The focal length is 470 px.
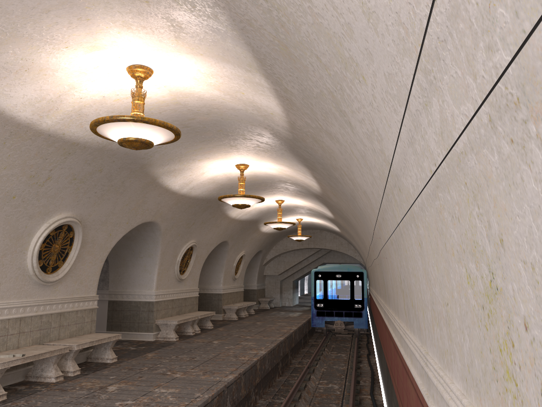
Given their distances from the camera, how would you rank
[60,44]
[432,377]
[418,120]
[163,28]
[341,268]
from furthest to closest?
[341,268] → [60,44] → [163,28] → [432,377] → [418,120]

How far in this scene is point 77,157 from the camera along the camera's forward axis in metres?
7.09

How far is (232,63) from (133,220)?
6.12 meters

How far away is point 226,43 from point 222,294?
14535 millimetres

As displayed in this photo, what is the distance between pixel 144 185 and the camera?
9.29 m

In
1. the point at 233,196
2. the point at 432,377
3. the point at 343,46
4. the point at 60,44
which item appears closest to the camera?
the point at 343,46

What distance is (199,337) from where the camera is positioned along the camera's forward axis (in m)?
12.6

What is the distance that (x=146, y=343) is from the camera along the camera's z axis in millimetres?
11348

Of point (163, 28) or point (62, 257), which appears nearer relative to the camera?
point (163, 28)

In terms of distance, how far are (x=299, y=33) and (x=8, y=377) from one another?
22.7ft

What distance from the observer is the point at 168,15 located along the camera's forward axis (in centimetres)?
410

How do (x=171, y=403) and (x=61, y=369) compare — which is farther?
(x=61, y=369)

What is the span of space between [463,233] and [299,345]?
16164mm

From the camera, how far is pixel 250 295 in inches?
931

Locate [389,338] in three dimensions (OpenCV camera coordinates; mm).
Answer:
(1678, 1918, 6658)

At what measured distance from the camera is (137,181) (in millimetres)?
8973

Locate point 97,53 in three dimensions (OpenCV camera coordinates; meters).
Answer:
(-1.87, -1.61, 5.05)

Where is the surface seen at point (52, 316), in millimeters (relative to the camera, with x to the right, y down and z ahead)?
(-3744, 1938, 8049)

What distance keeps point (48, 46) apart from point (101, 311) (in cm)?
891

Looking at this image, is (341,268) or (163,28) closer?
(163,28)

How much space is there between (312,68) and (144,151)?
18.2 ft

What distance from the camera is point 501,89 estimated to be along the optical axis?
2.67 ft

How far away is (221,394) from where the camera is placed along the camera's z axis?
6.99 meters
